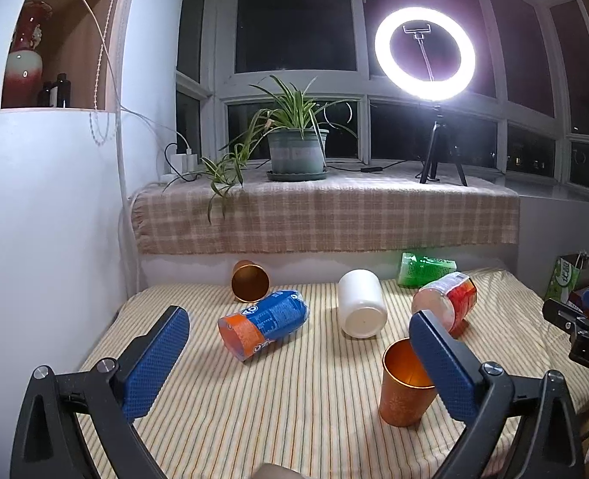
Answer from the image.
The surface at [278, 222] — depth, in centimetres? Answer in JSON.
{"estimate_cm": 51.6}

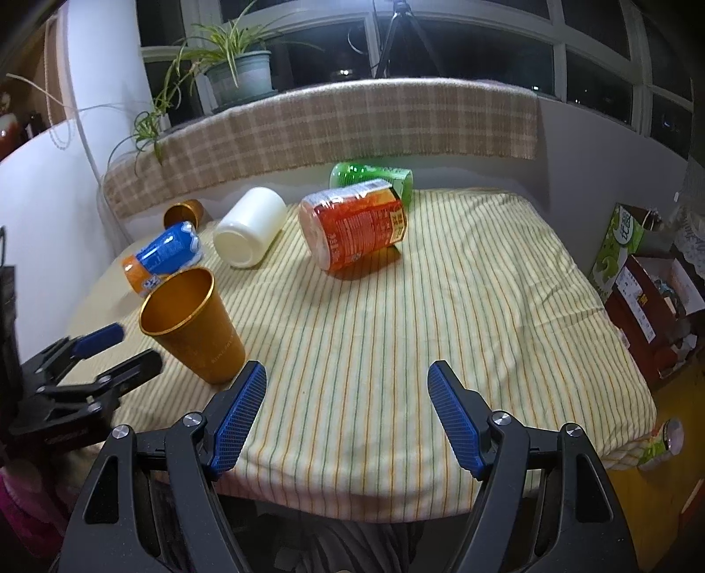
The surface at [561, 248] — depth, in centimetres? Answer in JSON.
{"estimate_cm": 27.2}

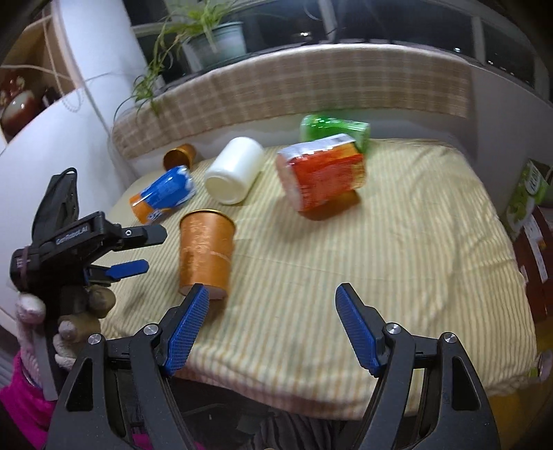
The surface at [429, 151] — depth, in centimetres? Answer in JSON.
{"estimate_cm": 28.6}

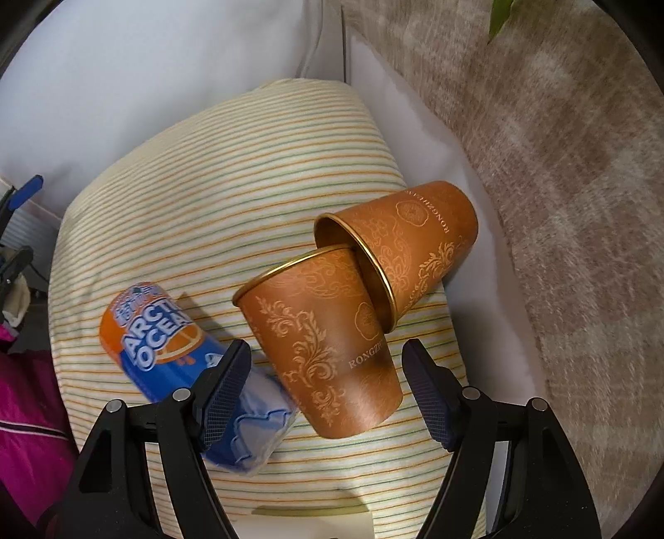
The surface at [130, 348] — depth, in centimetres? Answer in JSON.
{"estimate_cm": 10.4}

